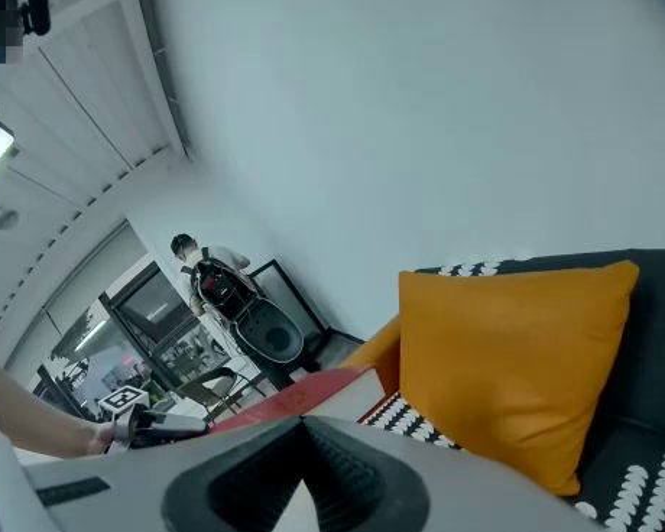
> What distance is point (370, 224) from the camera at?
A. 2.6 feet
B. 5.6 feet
A.
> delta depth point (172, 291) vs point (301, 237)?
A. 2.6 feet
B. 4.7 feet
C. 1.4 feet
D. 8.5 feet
A.
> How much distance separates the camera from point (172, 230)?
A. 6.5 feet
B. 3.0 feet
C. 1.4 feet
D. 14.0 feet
A.
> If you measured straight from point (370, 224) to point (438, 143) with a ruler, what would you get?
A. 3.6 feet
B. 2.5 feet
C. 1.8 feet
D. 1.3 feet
D.
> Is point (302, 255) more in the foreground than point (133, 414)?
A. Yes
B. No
B.
